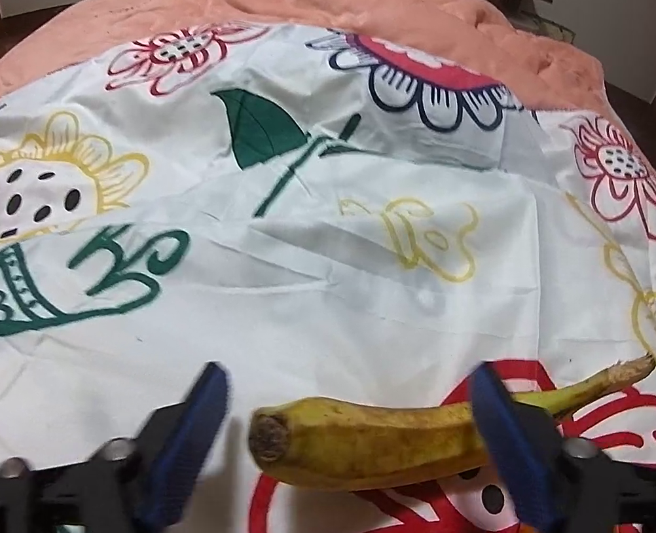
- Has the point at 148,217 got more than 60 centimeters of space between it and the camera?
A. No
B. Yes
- A.
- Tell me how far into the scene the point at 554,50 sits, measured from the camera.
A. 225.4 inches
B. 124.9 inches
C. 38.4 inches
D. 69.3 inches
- C.
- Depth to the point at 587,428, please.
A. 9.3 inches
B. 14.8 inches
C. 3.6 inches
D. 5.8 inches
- D.
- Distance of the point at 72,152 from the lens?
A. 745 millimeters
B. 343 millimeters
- B.
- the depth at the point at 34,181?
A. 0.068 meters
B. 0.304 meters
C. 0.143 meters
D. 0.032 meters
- B.
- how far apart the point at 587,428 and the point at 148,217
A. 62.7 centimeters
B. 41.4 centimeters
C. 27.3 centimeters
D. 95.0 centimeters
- C.
